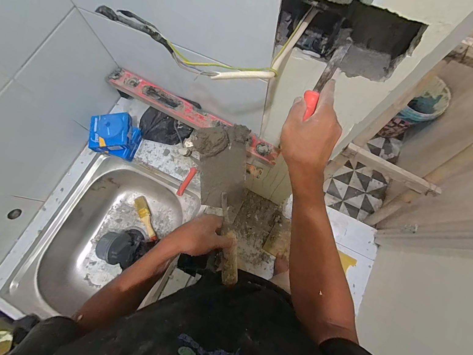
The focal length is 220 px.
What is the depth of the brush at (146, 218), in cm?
76.1
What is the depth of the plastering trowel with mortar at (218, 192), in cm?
45.7
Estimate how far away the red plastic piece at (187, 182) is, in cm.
66.7
